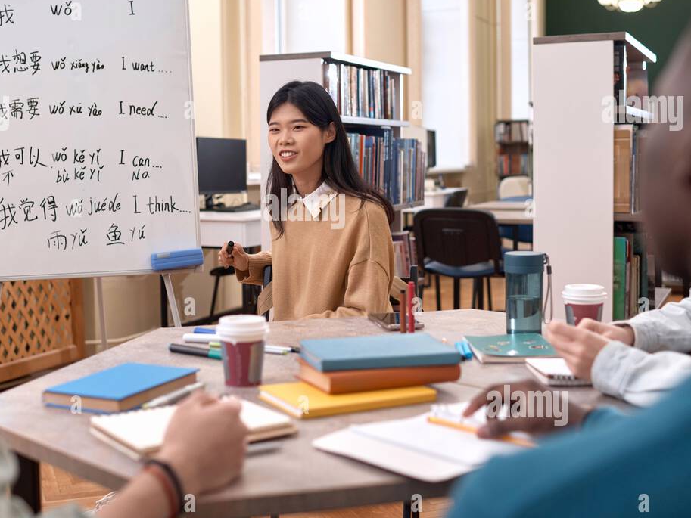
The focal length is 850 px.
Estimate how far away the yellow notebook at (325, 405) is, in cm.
131.6
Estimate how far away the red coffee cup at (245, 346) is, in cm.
143.1
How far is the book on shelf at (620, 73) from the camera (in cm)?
362.7
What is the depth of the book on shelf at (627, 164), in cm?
363.7
